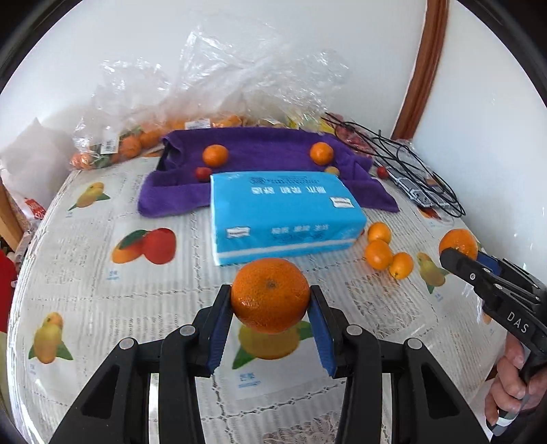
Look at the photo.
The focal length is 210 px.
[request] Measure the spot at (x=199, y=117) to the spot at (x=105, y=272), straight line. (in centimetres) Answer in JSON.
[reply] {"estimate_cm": 33.4}
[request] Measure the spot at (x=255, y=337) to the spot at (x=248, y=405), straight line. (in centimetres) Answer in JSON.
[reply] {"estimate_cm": 6.0}
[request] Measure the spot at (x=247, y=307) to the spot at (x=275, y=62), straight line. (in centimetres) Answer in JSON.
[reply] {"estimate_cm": 39.6}
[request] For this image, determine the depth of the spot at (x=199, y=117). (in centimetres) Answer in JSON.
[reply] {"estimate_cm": 35.7}
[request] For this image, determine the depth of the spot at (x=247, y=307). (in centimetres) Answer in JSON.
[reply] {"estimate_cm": 9.6}
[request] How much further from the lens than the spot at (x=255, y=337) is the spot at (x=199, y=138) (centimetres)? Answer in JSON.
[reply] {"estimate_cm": 19.6}
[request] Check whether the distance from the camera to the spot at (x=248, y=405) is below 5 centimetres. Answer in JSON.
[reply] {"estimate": false}
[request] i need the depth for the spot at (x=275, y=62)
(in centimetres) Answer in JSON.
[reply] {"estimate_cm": 28.3}
